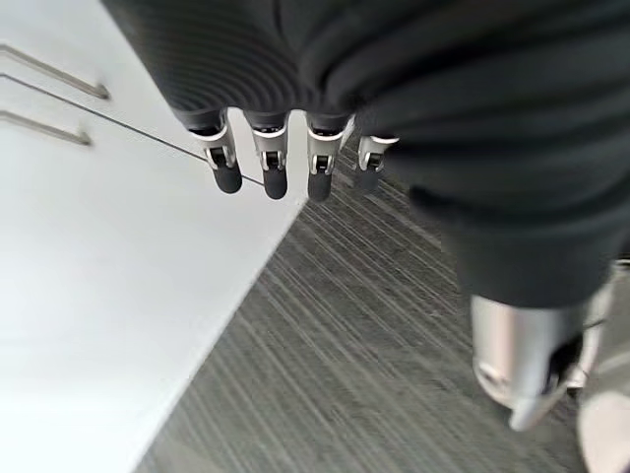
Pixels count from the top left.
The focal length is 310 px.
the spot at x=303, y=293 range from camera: 75.3 cm
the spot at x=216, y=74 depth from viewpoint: 7.2 cm
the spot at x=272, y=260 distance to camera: 81.0 cm
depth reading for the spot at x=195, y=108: 9.2 cm
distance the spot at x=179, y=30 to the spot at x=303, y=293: 71.0 cm
